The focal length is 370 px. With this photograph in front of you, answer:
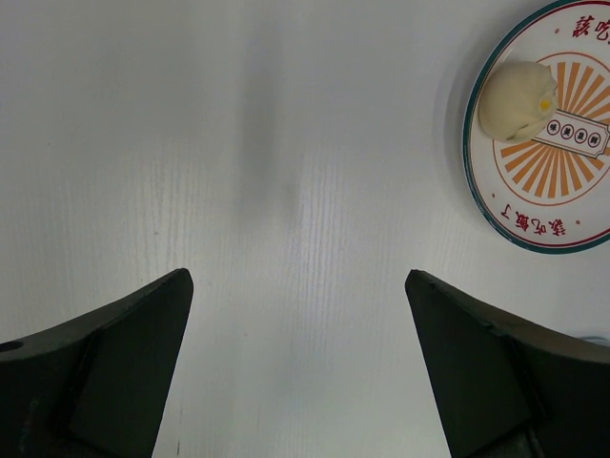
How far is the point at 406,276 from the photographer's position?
12.72 inches

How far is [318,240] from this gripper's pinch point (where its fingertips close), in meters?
0.156

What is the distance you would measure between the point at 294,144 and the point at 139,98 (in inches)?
4.51

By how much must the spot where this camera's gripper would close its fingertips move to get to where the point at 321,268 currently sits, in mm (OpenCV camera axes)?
(14, 11, 160)

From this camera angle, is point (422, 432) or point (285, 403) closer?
point (285, 403)

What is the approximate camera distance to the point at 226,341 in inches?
12.24

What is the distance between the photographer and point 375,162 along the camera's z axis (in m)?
0.296

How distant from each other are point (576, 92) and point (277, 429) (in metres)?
0.389

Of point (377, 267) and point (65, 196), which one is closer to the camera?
point (65, 196)

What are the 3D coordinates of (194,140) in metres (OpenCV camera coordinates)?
(-0.082, -0.068, 0.273)

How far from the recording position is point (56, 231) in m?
0.273

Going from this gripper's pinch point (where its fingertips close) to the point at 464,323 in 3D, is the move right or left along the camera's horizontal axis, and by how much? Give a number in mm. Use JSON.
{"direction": "right", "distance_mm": 45}

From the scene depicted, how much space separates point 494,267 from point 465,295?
250 mm

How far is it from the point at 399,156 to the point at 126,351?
25.5cm

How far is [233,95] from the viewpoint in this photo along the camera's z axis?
10.64 inches

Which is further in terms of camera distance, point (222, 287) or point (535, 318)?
point (535, 318)

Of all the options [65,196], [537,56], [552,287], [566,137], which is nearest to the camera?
[65,196]

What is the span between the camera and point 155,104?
26.4 cm

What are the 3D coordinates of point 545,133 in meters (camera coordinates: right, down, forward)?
(0.200, -0.083, 0.308)

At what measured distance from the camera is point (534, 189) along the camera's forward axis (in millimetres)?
318

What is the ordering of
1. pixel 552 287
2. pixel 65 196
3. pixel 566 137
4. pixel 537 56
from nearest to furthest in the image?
pixel 65 196 → pixel 537 56 → pixel 566 137 → pixel 552 287

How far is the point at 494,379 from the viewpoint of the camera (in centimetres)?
8.4

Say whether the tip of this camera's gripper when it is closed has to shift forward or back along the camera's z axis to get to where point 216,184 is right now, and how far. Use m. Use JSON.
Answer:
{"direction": "forward", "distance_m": 0.133}

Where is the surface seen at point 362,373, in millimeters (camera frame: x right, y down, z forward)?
(51, 128, 338)

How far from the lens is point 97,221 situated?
0.275 metres

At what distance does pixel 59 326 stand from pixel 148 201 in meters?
0.207

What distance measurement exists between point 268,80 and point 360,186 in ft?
0.350
